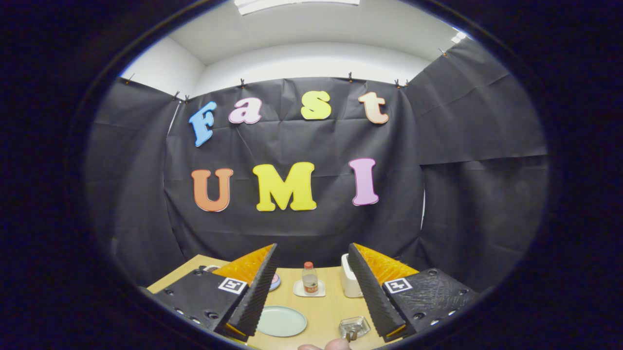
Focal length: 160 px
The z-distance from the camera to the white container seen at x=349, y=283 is 39.6 cm.
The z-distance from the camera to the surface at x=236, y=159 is 80.0 cm.
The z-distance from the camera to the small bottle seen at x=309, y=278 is 42.7 cm.
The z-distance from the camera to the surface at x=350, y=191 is 84.1 cm.
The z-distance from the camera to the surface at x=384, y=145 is 85.6 cm.
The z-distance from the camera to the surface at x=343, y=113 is 86.8 cm.
